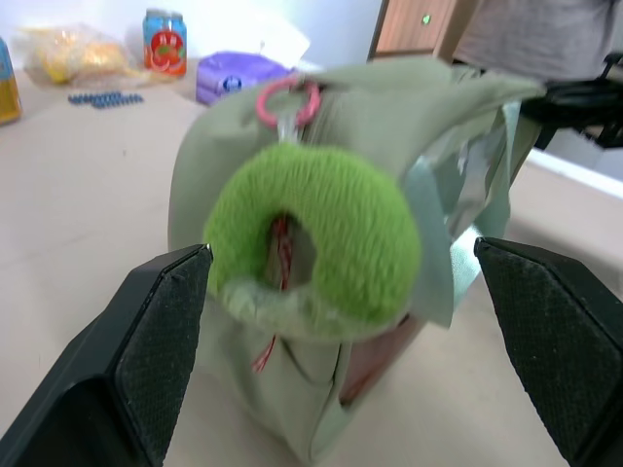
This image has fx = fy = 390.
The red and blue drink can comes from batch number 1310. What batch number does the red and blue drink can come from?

The red and blue drink can comes from batch number 1310.

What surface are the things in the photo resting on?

A pale tabletop

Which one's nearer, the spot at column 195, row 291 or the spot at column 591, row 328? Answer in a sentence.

The nearer one is the spot at column 591, row 328.

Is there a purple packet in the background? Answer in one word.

Yes

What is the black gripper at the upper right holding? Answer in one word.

Bag

